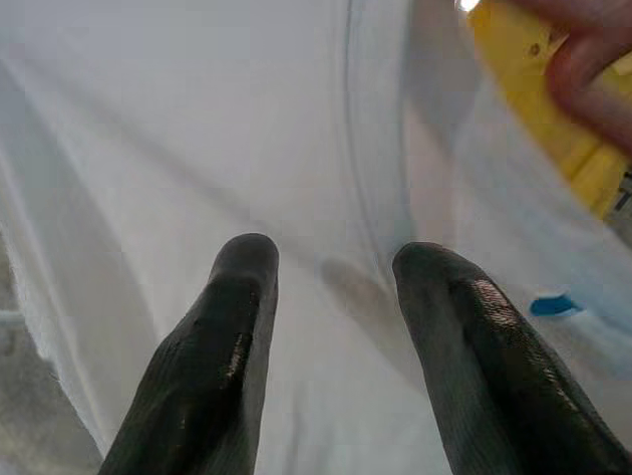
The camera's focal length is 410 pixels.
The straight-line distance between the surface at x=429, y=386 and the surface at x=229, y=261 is 4.7 centimeters.
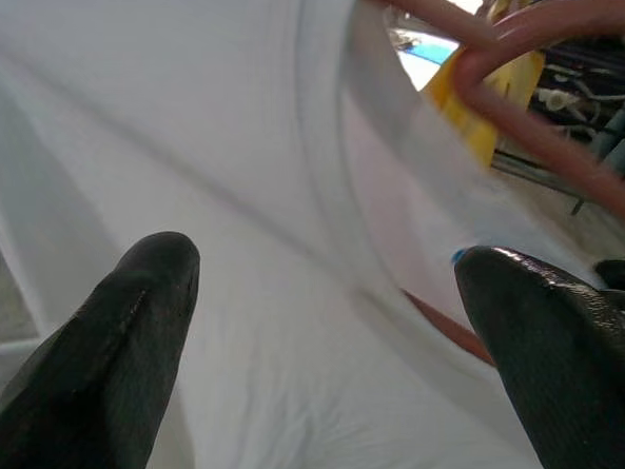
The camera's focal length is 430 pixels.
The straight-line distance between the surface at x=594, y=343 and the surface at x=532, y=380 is 1.7 centimeters.
